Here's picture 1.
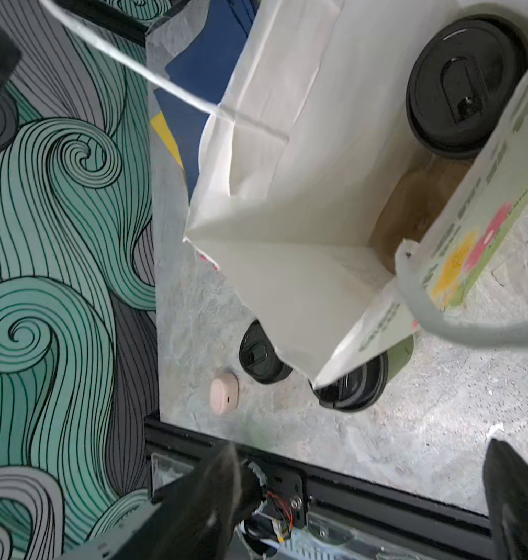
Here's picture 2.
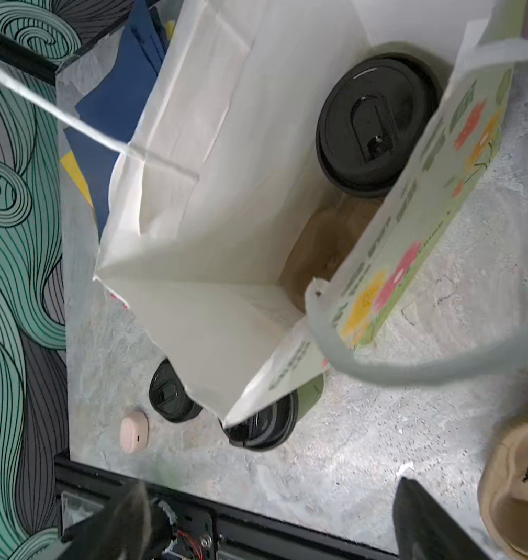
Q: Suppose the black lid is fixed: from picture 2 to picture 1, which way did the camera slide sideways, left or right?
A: Left.
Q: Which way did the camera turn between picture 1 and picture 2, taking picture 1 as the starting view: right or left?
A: Right.
